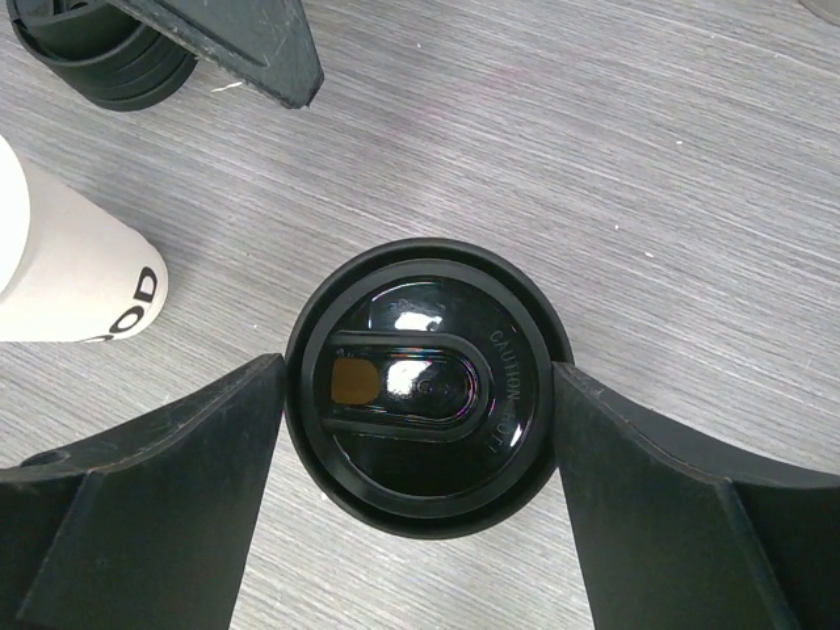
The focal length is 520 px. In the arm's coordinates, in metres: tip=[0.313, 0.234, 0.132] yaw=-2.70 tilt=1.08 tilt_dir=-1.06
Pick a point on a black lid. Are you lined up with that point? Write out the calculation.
Black lid: at (424, 348)
Going straight down, the gripper lands at: (412, 376)
Offset right in the picture: about 0.003 m
Offset up in the picture: about 0.007 m
Picture right, in the arm's axes = (cos(yaw), sin(yaw)) = (cos(-2.70), sin(-2.70)) = (-0.904, -0.427)
Picture up, in the arm's axes = (-sin(yaw), cos(yaw)) = (0.427, -0.904)
Move = offset right * picture right + offset up * picture up = 0.003 * (-0.904, -0.427) + 0.007 * (0.427, -0.904) = (0.000, -0.008) m
Goal = tip + move = (0.313, 0.234) + (0.000, -0.008) = (0.313, 0.226) m
Distance to move = sqrt(0.000^2 + (-0.008)^2) = 0.008 m
Lined up (within 0.02 m)? 0.008 < 0.02, so yes
